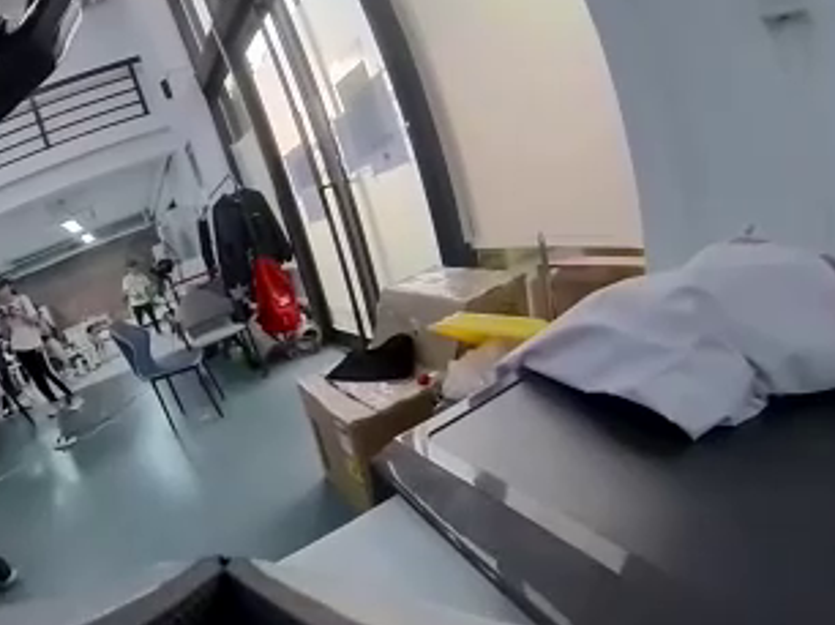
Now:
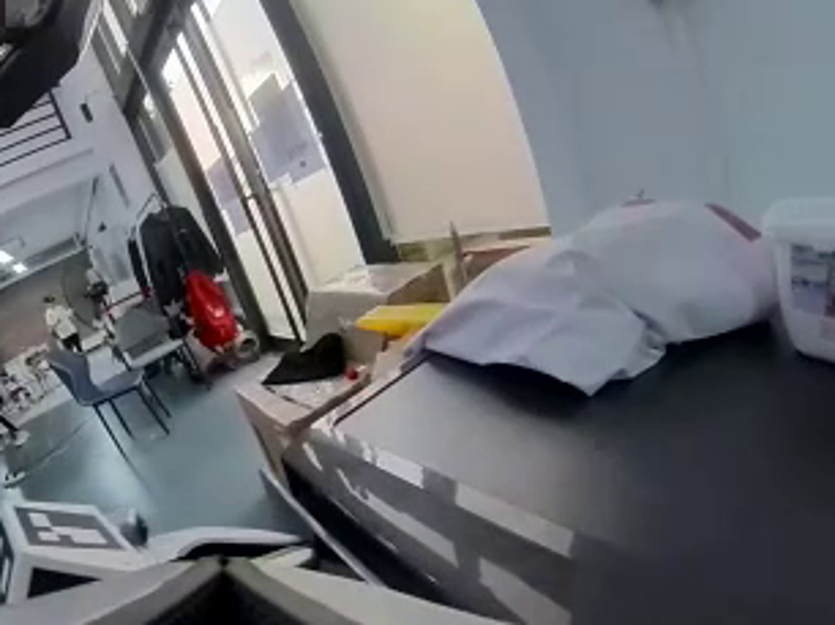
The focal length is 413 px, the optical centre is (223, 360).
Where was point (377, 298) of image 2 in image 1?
[455, 304]
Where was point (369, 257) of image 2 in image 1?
[447, 260]
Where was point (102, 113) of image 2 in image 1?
[182, 90]
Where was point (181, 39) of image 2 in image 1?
[268, 20]
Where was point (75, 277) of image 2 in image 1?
[140, 252]
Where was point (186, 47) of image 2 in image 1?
[273, 29]
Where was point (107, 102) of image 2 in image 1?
[188, 80]
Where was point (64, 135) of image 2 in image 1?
[142, 110]
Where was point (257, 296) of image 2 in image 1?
[325, 287]
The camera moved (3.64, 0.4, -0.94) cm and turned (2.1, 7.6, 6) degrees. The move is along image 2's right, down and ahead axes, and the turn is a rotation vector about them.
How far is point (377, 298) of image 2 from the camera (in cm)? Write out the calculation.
In image 1: (455, 304)
Lens distortion: too large to triangulate
Depth: about 123.6 cm
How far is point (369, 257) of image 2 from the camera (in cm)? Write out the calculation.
In image 1: (447, 260)
Lens distortion: too large to triangulate
Depth: about 177.4 cm
